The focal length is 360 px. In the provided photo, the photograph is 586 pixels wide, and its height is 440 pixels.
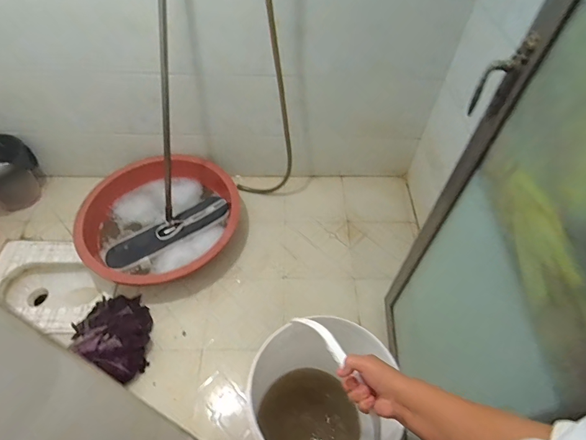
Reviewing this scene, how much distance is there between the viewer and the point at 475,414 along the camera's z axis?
0.425 metres

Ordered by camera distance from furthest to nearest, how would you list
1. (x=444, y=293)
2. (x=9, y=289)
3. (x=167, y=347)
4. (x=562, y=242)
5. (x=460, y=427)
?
(x=9, y=289) > (x=167, y=347) > (x=444, y=293) > (x=562, y=242) > (x=460, y=427)

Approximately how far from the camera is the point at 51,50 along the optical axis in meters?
1.386

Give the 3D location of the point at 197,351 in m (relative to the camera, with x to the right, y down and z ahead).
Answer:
(-0.356, 0.490, 1.339)

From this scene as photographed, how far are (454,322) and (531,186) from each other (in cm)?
70.6

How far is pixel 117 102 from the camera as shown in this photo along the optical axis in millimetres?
1525

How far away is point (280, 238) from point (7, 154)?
1.339m

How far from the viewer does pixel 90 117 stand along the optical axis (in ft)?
5.355

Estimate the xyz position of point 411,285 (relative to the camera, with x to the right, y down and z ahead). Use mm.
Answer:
(404, 224, 1225)

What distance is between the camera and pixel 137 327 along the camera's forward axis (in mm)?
1308

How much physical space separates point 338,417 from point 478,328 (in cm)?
53.6

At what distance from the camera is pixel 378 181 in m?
1.849

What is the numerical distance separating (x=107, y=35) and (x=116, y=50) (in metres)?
0.053

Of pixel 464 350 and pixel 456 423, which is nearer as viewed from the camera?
pixel 456 423

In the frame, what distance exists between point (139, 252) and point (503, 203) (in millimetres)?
1376

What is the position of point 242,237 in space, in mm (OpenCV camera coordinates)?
(-232, 81, 1647)

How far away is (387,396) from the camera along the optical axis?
0.480 m

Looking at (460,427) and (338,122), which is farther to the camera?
(338,122)

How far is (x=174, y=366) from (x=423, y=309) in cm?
90.8

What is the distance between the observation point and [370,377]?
0.499 m

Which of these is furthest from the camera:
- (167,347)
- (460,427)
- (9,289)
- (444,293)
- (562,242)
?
(9,289)

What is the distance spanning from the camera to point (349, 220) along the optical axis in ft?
5.807

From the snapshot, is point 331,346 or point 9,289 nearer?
point 331,346
